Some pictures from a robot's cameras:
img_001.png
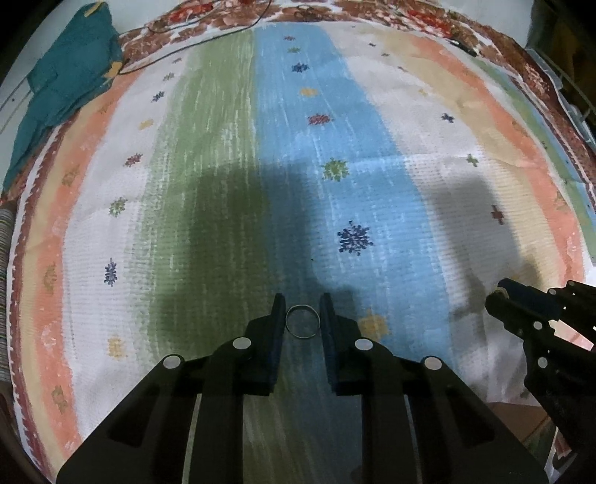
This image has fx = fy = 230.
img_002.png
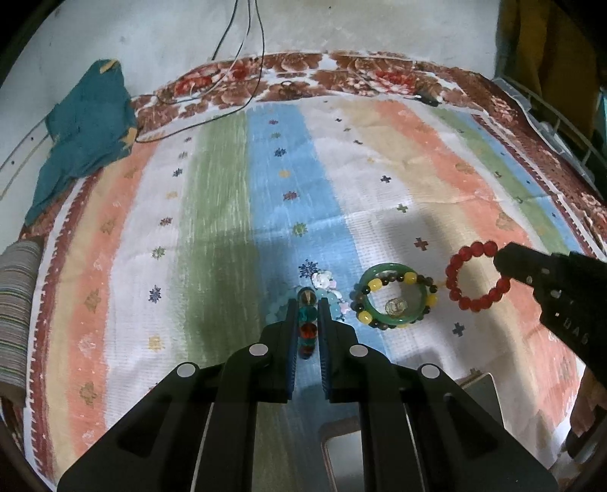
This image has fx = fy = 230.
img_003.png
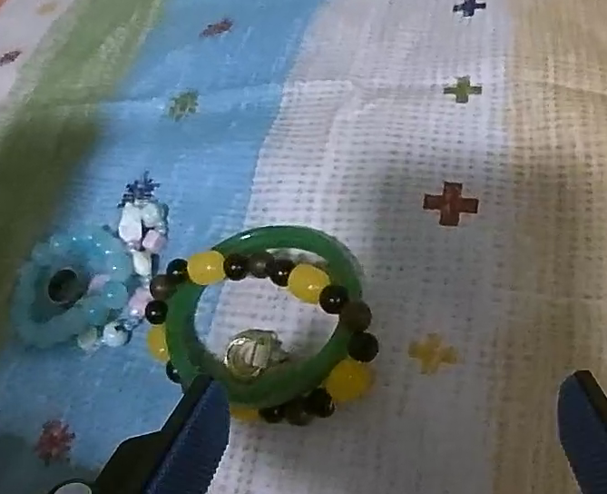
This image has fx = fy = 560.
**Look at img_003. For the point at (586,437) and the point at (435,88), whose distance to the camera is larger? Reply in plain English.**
In terms of distance to the camera, between the point at (586,437) and the point at (435,88) the larger belongs to the point at (435,88).

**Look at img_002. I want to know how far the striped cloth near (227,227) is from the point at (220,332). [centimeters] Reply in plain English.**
The direct distance between the striped cloth near (227,227) and the point at (220,332) works out to 13.7 centimeters.

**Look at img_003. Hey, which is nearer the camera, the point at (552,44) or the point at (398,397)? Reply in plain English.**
Between the point at (552,44) and the point at (398,397), the lens is nearest to the point at (398,397).

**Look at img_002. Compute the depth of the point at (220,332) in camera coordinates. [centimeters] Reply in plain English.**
The point at (220,332) sits 21.4 centimeters from the camera.

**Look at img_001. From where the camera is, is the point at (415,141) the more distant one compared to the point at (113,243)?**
yep

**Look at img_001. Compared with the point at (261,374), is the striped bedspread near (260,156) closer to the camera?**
nope

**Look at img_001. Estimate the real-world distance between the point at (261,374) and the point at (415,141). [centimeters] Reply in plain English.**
As the crow flies, the point at (261,374) to the point at (415,141) is 20.9 centimeters.

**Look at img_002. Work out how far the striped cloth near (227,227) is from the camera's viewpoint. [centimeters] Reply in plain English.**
The distance between the lens and the striped cloth near (227,227) is 29.0 centimeters.

